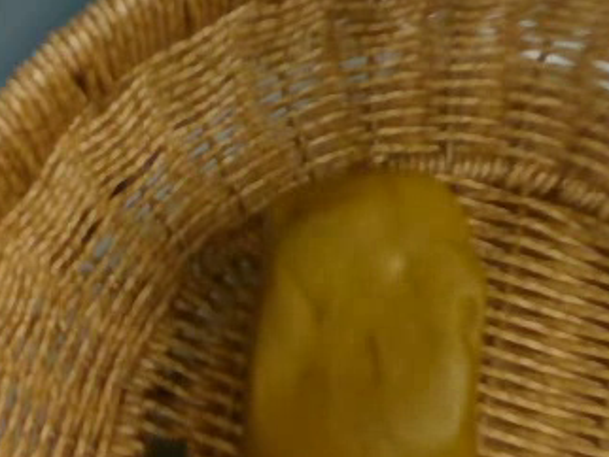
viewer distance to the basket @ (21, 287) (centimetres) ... 26
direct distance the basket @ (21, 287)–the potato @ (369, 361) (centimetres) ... 8
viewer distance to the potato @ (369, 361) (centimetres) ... 24
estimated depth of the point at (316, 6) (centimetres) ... 28
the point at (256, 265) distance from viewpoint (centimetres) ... 30
